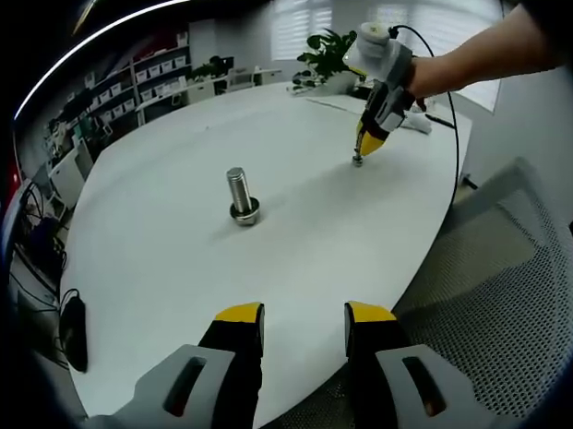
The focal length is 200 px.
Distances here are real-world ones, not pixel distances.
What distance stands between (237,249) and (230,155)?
228 mm

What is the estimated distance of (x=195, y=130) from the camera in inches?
20.25

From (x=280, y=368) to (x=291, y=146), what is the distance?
36.5 cm

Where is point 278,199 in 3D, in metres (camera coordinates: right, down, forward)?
(-0.011, -0.020, 0.266)

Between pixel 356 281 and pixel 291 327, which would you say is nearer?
pixel 291 327

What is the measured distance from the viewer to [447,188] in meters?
0.273

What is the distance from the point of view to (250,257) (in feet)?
0.671

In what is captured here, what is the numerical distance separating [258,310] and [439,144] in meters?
0.627

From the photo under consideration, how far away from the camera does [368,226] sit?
224 millimetres

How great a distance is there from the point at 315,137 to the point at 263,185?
199 mm

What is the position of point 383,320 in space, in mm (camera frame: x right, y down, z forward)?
(48, 53, 78)

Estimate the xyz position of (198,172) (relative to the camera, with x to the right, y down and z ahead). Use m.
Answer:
(-0.164, -0.077, 0.332)

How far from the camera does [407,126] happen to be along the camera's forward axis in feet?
1.574

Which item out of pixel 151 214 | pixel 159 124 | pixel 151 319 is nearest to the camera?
pixel 151 319

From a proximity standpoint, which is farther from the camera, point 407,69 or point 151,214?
point 151,214

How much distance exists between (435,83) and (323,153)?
23.9 centimetres

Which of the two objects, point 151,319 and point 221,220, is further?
point 221,220

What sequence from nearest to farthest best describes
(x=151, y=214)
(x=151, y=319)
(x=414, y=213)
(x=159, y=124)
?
(x=151, y=319) < (x=414, y=213) < (x=151, y=214) < (x=159, y=124)

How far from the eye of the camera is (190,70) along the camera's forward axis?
3.600 m

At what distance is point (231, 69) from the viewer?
2.526m

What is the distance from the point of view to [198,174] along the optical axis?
32.7 cm

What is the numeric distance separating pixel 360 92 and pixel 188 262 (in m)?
0.958

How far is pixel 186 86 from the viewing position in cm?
253.3
